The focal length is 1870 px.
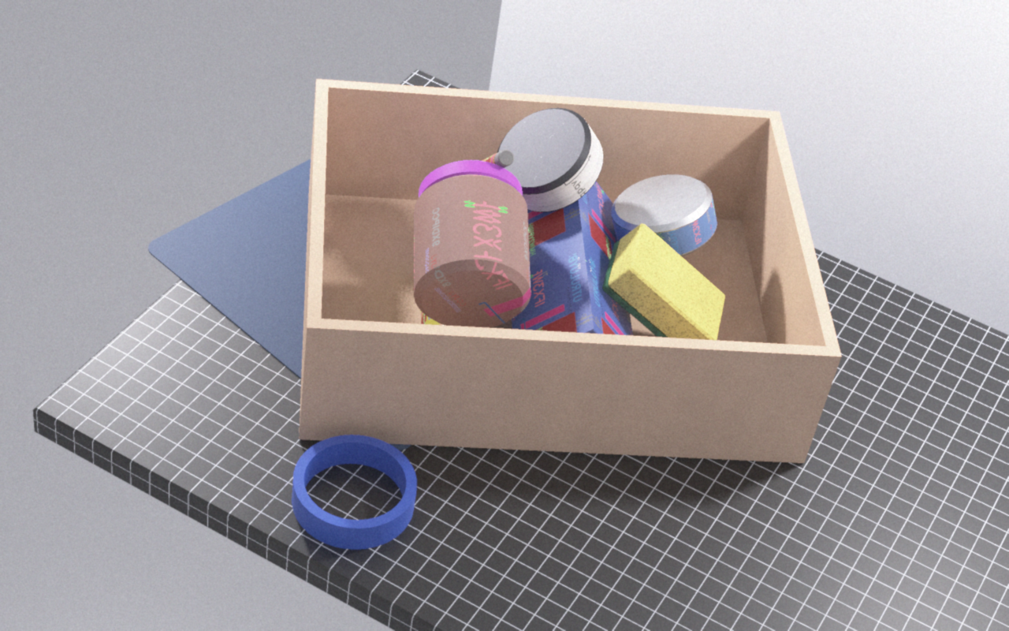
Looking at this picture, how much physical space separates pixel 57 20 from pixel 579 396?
1920 millimetres

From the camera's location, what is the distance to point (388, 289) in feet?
5.146

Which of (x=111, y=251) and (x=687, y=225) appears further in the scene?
(x=111, y=251)

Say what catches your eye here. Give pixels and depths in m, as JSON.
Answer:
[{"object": "sponge", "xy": [662, 288], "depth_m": 1.475}, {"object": "can", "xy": [668, 211], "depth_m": 1.538}]

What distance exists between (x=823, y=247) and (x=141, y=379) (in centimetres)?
77.8

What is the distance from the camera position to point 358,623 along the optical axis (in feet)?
7.460

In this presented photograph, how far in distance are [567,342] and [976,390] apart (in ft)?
1.323

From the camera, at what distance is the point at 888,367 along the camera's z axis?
1.582 metres

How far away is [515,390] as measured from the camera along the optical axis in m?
1.413

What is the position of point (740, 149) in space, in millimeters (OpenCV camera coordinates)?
(206, -145, 1635)

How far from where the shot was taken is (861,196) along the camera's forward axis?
1869 mm

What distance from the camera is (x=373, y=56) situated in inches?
122.71

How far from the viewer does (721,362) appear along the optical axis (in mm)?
1403

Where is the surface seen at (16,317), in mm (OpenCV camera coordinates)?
(-673, 3, 2577)

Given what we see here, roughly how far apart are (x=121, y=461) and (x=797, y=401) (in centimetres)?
51.6

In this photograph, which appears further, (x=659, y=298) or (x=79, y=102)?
(x=79, y=102)

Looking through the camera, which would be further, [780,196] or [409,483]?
[780,196]

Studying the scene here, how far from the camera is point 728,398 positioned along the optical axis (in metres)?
1.431
